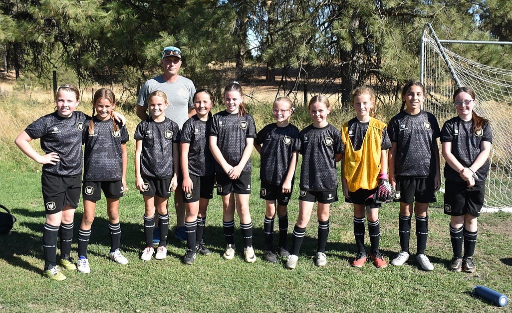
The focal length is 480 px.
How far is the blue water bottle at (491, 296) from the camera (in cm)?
353.3
